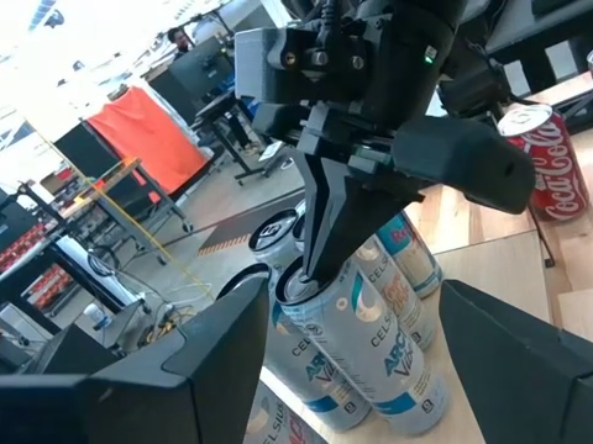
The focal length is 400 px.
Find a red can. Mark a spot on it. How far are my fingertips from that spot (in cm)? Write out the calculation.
Where the fingertips would meet: pixel (355, 295), depth ~ 11.0 cm
Red can: pixel (533, 128), depth ~ 38.5 cm
Forward = object depth - fingertip depth = 38.5 - 11.0 = 27.5 cm
Right of the fingertips ~ 19.8 cm
Down from the fingertips ~ -11.3 cm
Straight-line distance = sqrt(forward**2 + right**2 + down**2) = sqrt(27.5**2 + 19.8**2 + (-11.3)**2) = 35.7 cm
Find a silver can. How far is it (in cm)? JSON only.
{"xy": [379, 269], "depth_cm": 31.5}
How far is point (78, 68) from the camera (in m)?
4.509
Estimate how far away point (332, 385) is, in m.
0.315
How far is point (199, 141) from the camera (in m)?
5.717
